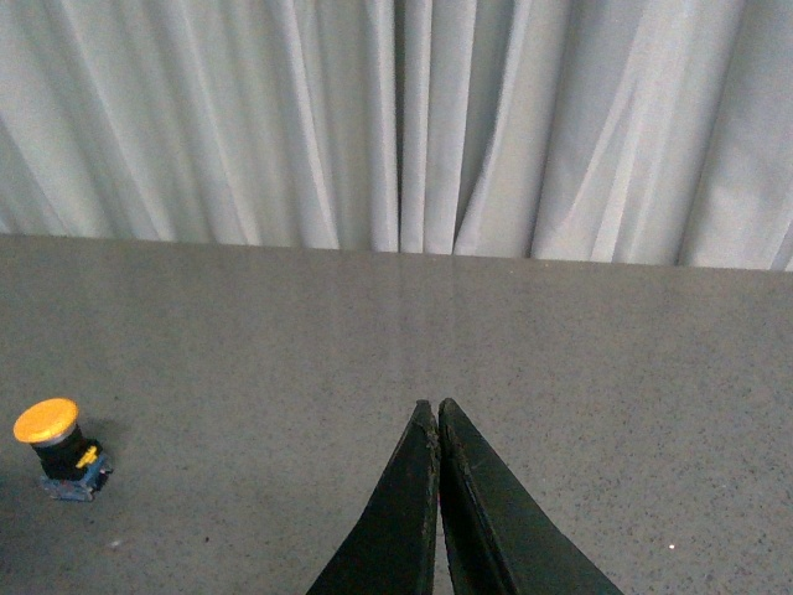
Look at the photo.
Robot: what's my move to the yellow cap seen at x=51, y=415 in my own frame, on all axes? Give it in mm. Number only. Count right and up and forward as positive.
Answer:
[-241, -160, 170]
